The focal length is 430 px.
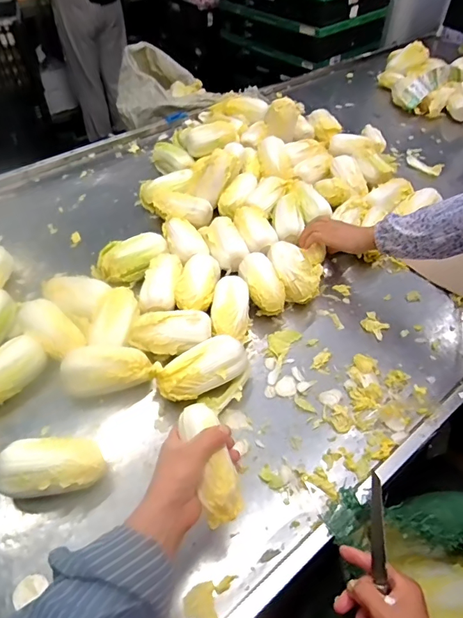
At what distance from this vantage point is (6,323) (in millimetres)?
756

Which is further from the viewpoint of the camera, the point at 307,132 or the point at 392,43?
the point at 392,43

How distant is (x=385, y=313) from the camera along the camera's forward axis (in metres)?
0.795

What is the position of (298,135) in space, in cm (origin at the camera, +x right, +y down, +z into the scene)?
(18.0, -46.3, 114.0)

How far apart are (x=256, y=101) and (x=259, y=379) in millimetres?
891

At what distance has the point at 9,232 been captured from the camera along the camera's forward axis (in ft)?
3.116

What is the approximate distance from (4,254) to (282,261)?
541 millimetres

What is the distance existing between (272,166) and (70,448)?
0.761 metres

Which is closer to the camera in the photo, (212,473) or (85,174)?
(212,473)

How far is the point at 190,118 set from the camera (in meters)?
1.238

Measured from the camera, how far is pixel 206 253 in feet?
2.765

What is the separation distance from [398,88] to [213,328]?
104.4cm

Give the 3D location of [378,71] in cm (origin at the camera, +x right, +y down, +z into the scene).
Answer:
(50.1, -80.5, 145.2)

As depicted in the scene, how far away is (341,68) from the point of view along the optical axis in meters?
1.465

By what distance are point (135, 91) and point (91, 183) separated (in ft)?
1.574

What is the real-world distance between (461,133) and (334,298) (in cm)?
84.3

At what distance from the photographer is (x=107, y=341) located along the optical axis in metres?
0.712

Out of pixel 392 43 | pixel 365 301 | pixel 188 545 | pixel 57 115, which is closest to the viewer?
pixel 188 545

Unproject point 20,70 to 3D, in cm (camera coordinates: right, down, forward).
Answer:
(-87.0, -98.7, 176.4)

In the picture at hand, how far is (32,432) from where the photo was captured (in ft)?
2.079

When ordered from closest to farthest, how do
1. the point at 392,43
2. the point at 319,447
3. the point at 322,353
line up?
the point at 319,447, the point at 322,353, the point at 392,43

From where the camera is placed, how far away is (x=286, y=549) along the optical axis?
53.5 centimetres
